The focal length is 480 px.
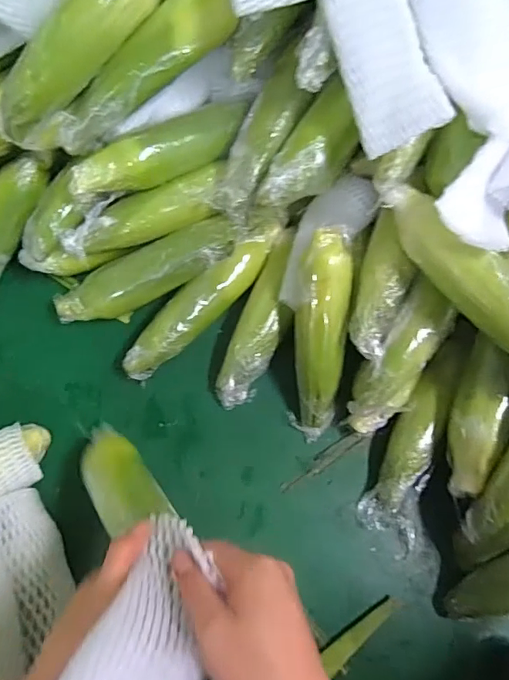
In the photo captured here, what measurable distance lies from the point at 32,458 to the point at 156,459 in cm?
12.8

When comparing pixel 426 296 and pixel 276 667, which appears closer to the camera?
pixel 276 667

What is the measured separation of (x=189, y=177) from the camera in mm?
512

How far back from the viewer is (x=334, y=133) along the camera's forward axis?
1.574 ft

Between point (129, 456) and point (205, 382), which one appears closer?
point (129, 456)

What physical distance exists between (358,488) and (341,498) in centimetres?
2.2

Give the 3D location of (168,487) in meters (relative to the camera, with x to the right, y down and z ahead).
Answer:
(-0.094, 0.159, 0.518)

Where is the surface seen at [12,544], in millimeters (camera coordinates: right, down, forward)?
(-226, 191, 440)

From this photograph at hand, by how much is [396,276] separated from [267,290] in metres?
0.138

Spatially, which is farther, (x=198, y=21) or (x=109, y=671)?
(x=198, y=21)

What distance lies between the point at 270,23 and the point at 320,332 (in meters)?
0.312

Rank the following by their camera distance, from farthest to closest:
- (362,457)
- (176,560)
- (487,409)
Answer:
(362,457)
(487,409)
(176,560)

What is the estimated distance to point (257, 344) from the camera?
53.5cm

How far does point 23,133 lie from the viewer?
43.7 centimetres

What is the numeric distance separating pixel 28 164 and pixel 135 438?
1.061 feet

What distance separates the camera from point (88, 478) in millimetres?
439

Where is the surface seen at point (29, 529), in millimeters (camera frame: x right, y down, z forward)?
(-216, 182, 452)

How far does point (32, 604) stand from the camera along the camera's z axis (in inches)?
16.89

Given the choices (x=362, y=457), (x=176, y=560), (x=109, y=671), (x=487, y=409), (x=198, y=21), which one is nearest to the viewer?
(x=109, y=671)

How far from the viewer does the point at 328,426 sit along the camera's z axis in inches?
21.60

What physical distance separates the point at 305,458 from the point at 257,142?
13.53 inches

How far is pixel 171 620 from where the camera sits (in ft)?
1.010

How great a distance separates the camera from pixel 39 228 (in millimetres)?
497
